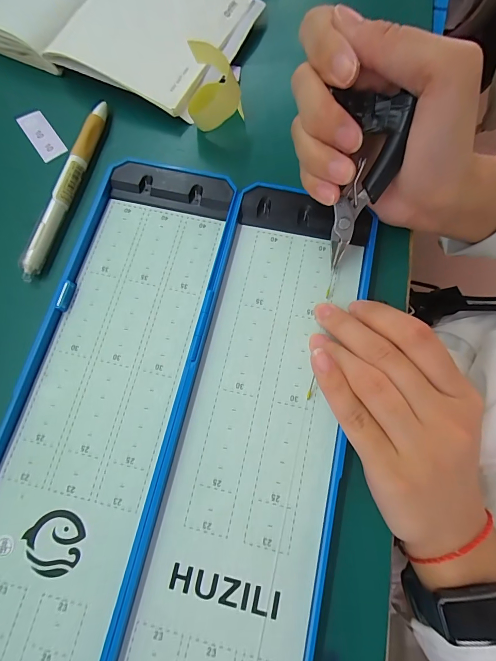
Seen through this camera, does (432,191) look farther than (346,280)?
No

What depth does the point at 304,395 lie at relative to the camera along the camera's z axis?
0.177 meters

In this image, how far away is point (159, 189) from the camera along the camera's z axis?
21.1 centimetres

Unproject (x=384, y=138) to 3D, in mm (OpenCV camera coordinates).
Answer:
(70, -98, 164)

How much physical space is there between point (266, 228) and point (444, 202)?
10.0 centimetres

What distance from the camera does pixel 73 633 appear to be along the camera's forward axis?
0.489 ft

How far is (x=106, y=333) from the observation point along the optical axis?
0.190 metres

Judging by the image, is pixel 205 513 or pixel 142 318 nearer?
pixel 205 513

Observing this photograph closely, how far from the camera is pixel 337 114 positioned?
15.0 cm

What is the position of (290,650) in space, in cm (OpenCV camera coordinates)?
(1.9, 14.5, 14.5)

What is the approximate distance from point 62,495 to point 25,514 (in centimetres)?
1.9

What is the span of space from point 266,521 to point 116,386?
0.107 meters

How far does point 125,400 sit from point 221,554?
92 mm

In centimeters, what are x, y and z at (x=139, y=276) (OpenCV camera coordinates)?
(-6.7, -3.3, 19.9)

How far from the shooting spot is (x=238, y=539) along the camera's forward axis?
0.158 metres

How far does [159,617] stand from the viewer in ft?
0.494

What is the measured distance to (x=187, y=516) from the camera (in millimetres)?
162

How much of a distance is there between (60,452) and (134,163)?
18.4cm

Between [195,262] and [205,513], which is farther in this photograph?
[195,262]

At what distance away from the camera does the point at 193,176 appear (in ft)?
0.696

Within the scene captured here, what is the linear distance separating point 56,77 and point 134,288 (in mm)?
202
